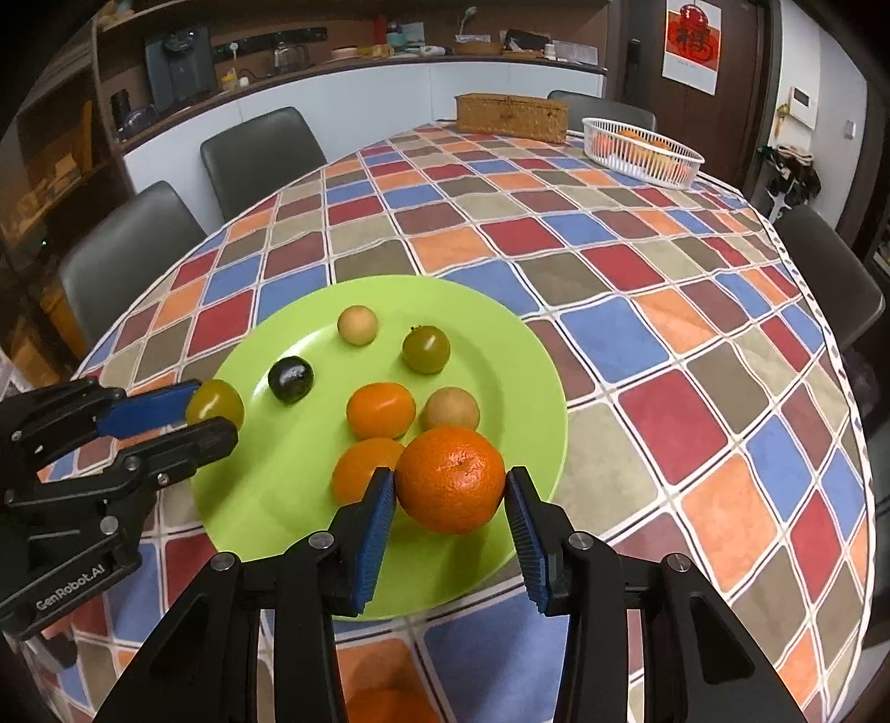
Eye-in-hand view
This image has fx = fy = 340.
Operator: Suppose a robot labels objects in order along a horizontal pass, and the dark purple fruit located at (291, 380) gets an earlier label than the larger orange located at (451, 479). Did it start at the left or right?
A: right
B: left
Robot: B
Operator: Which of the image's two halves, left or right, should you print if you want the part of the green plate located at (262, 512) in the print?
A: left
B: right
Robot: A
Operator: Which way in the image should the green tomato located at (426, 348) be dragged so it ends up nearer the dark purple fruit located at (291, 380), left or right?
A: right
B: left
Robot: B
